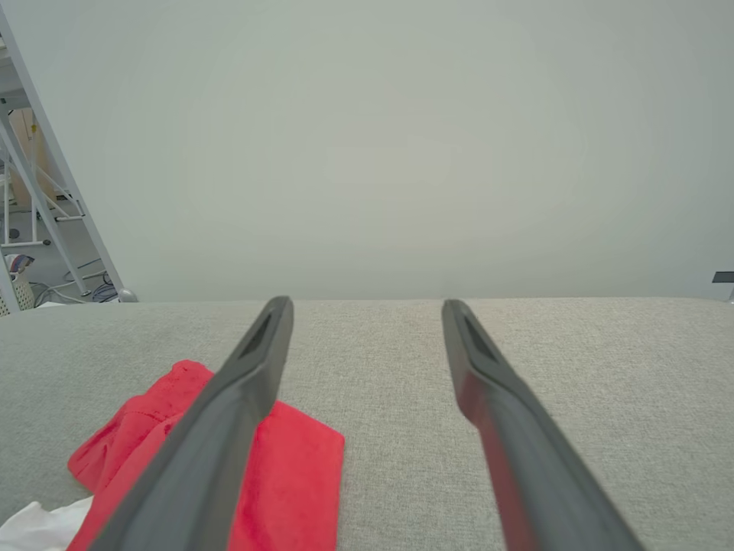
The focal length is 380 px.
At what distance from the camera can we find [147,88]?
60.1 cm

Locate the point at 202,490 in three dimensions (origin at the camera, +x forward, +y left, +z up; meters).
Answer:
(0.060, 0.027, -0.035)

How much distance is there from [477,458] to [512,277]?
1.461ft

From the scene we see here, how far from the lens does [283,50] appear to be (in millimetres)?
539

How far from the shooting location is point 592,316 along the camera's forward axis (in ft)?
1.367

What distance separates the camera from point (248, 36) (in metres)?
0.536

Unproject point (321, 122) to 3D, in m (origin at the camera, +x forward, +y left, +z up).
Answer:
(0.581, 0.071, 0.239)

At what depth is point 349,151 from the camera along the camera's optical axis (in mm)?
596

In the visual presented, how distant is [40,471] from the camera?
0.916 feet

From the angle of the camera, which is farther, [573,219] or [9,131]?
[9,131]

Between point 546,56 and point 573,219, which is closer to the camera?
point 546,56

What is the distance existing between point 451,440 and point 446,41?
0.492m

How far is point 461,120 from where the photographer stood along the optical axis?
0.547 meters

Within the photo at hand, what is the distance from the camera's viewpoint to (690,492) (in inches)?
9.17

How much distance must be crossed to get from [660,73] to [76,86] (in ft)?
2.962

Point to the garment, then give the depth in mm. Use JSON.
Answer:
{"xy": [293, 460], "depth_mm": 255}

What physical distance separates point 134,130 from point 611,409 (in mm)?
784

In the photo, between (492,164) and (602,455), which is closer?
(602,455)
